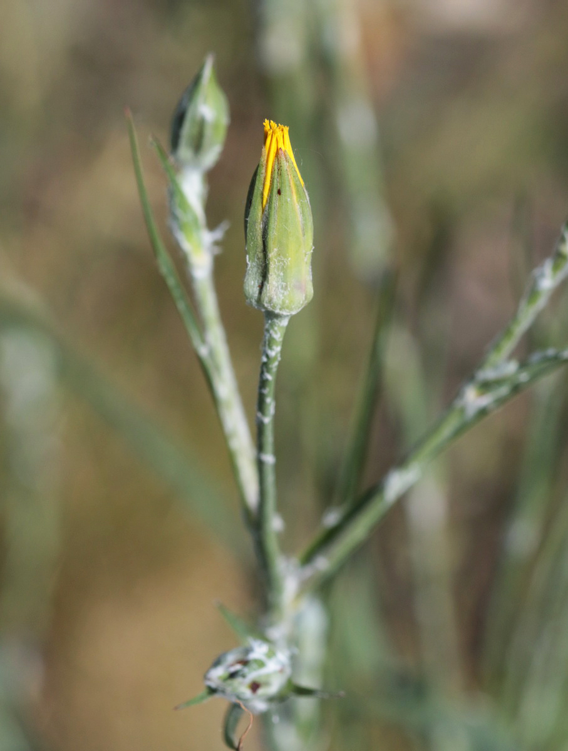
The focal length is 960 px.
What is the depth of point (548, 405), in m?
0.150
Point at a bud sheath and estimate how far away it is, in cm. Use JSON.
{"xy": [278, 229], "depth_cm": 8.7}
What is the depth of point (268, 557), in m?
0.108
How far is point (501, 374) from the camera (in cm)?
10.7
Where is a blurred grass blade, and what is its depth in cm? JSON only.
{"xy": [366, 395], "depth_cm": 12.6}
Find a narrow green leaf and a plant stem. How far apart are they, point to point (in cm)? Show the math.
Narrow green leaf: at (165, 256), depth ≈ 10.7 cm
Plant stem: at (213, 322), depth ≈ 10.8 cm
Difference across the image ≈ 0.9 cm
Depth difference = 10.8 - 10.7 = 0.1 cm
Distance = √(difference across the image² + depth difference²) = √(0.9² + 0.1²) = 0.9 cm
